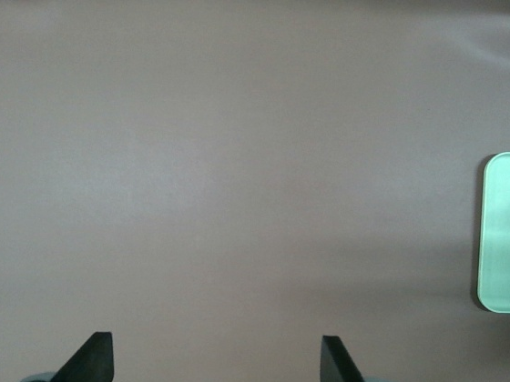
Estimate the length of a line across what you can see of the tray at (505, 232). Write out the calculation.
Physical size ≈ 26.5 cm
Opposite edges: (502, 153), (502, 313)
Size in pixels = 313 - 153 = 160 px
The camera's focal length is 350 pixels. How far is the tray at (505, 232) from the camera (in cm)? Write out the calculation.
Depth = focal length · physical size / size in pixels = 350 · 26.5 / 160 = 58.0 cm
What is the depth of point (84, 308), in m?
0.62
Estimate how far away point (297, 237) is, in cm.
60.1
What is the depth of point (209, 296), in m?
0.61
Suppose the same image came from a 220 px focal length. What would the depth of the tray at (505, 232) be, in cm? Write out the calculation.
Depth = focal length · physical size / size in pixels = 220 · 26.5 / 160 = 36.4 cm
